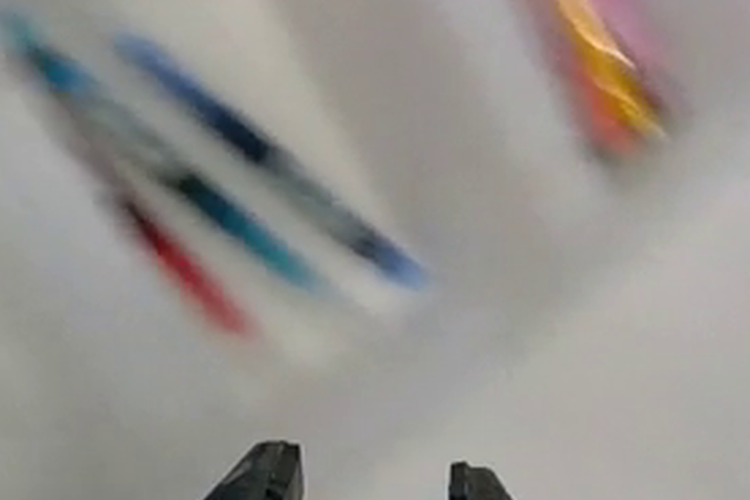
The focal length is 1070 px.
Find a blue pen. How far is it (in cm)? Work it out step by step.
Location: (319, 205)
Endpoints: (123, 34), (415, 286)
Size in the image = √((415 − 123)² + (286 − 34)²) = 386 px
Physical size ≈ 12.0 cm
Distance from the camera = focal length × physical size ÷ size in the image = 1070 × 12.0 ÷ 386 = 33.3 cm
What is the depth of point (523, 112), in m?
0.381
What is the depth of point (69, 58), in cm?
29.7
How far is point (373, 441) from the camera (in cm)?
35.8
